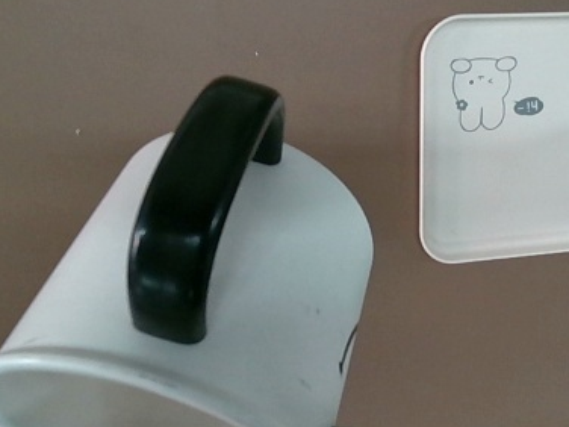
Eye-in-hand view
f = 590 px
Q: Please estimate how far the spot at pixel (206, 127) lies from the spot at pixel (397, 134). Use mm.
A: 389 mm or so.
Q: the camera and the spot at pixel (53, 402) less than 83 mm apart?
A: no
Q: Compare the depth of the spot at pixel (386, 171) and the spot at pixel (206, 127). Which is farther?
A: The spot at pixel (386, 171) is the farther one.
